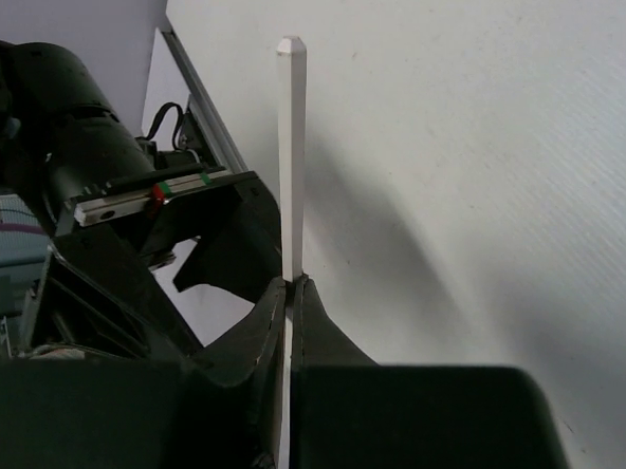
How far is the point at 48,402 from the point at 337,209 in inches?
14.00

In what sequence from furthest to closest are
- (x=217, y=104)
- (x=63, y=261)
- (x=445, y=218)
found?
(x=217, y=104) > (x=445, y=218) > (x=63, y=261)

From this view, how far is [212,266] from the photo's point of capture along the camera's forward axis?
9.35 inches

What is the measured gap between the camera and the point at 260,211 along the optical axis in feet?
0.675

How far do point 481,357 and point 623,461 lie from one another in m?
0.087

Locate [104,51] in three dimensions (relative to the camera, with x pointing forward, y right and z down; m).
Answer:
(0.718, -0.363, -0.319)

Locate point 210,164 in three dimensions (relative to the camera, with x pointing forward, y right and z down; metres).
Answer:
(0.576, -0.142, -0.097)

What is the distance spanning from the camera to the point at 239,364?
2.88 inches

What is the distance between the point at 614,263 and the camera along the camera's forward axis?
20.7 centimetres

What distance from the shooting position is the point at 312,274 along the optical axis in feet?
1.397

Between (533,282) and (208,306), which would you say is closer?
(533,282)

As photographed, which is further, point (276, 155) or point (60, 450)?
point (276, 155)

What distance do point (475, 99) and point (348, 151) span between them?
0.125 metres

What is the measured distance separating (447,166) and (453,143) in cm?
1.6

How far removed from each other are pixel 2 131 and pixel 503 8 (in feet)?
0.900

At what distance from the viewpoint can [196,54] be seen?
1.994 ft

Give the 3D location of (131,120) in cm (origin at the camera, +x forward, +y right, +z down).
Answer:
(84.4, -37.1, -23.2)

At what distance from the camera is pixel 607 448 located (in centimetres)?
21.9

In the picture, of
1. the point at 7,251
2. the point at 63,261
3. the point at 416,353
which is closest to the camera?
the point at 63,261

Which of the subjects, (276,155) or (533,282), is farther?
(276,155)

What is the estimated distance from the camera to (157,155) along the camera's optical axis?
54.0 cm

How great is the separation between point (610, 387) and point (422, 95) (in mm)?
210

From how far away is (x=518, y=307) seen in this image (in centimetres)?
25.1
